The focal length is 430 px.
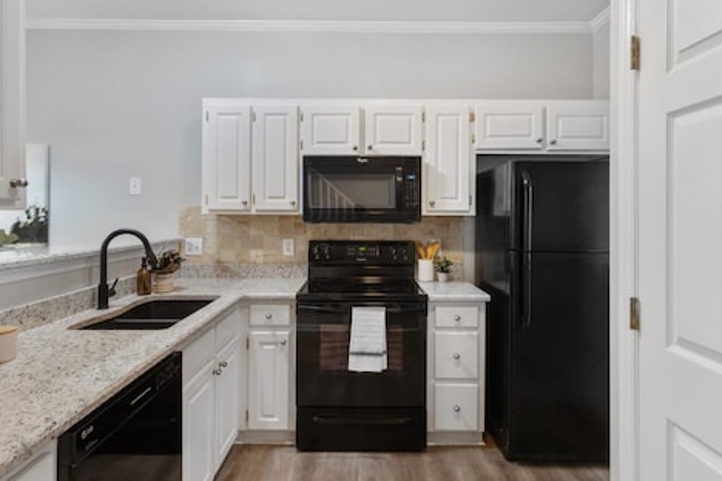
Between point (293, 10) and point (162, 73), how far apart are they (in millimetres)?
1066

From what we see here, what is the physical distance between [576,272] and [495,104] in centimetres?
115

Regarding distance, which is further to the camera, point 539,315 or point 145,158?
point 145,158

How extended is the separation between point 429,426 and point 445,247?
1173 millimetres

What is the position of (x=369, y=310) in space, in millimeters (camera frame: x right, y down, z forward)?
(47, 390, 2422)

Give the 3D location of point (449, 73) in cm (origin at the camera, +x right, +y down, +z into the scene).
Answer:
(64, -122, 306)

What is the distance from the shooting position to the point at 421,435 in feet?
8.06

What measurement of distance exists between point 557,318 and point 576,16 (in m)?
2.09

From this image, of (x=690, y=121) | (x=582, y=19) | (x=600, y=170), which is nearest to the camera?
(x=690, y=121)

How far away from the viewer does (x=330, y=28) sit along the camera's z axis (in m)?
2.99

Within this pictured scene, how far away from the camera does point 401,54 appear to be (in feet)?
9.97

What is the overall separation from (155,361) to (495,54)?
9.58 ft

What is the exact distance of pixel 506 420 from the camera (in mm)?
2381

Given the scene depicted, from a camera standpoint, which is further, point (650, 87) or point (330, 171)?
point (330, 171)

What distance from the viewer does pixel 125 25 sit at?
9.82 ft

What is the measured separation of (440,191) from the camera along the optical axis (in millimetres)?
2716

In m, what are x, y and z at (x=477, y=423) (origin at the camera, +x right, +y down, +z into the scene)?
(0.67, 1.05, 2.51)

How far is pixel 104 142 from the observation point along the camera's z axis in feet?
10.0

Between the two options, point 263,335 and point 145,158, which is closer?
point 263,335

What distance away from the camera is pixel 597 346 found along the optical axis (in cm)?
232

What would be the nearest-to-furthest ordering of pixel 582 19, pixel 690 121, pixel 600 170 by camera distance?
pixel 690 121 < pixel 600 170 < pixel 582 19

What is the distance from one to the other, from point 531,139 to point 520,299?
1.06m

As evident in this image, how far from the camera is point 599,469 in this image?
2.35 m
